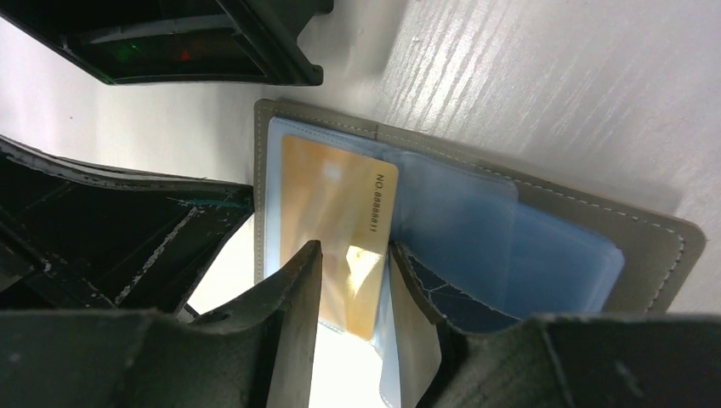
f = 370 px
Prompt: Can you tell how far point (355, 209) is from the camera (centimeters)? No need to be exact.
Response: approx. 15 centimeters

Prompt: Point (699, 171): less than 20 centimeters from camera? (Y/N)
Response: Y

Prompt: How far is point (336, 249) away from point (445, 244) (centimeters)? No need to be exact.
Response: approx. 5 centimeters

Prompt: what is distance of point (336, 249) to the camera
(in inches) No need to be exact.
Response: approx. 6 inches

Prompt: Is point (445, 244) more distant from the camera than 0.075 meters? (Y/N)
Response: Y

